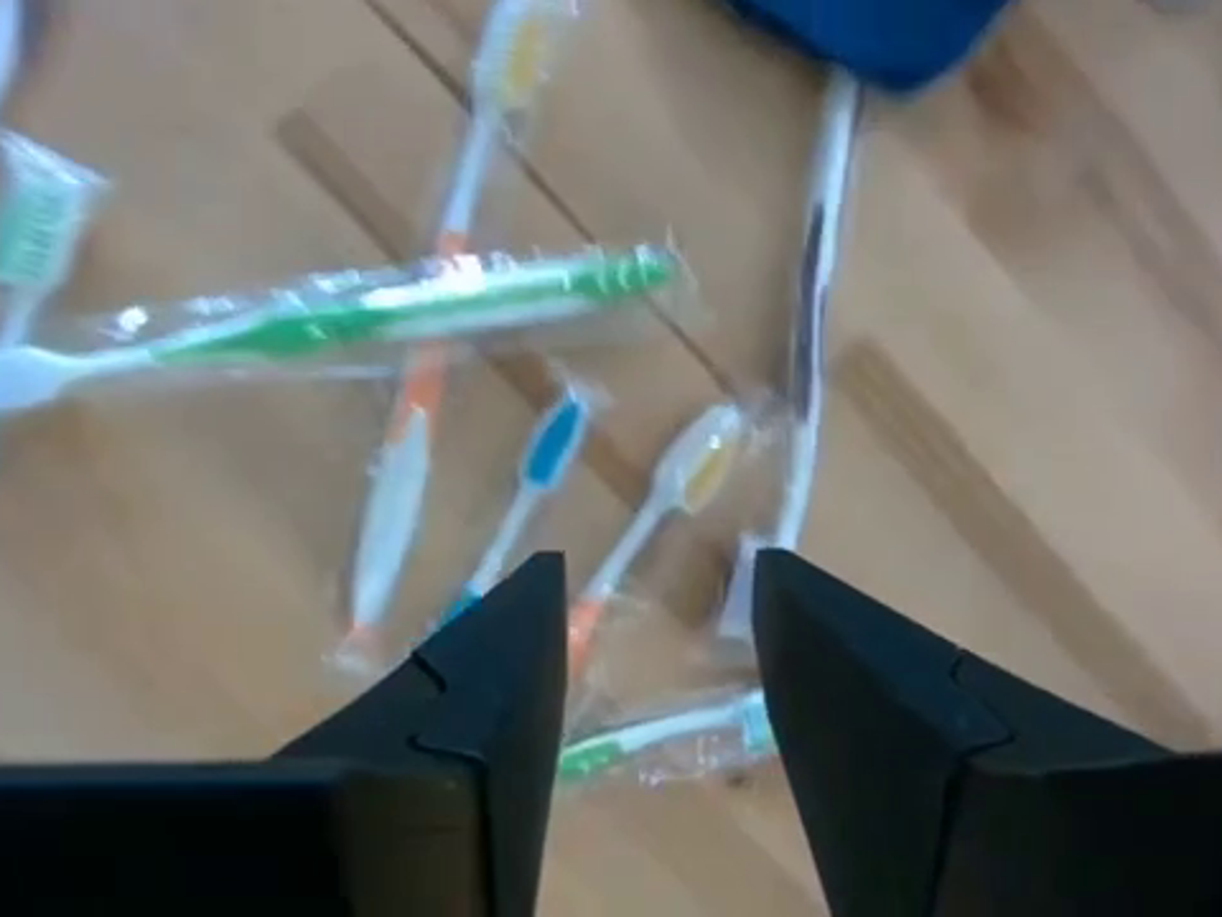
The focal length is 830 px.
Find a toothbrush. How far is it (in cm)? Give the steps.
Position in the image: (482, 296)
Opposite edges: (292, 291), (302, 354)
Span in pixels = √((302 - 292)² + (354 - 291)²) = 64 px
True span ≈ 1.6 cm
Distance = focal length × true span / span in pixels = 830 × 1.6 / 64 = 20.8 cm
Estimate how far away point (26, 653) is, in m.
0.226
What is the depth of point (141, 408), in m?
0.224
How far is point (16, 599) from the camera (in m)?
0.224
